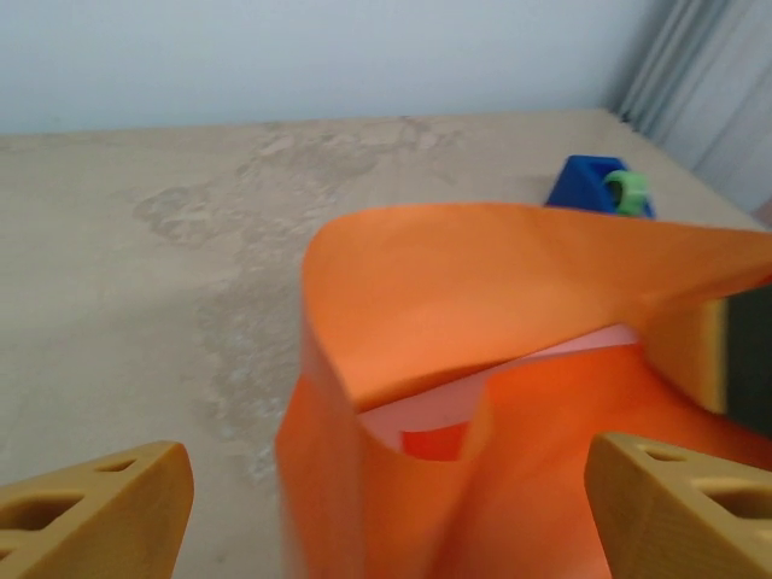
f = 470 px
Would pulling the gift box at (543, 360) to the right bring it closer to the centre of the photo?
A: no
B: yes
A
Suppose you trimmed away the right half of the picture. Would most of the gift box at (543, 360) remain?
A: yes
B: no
B
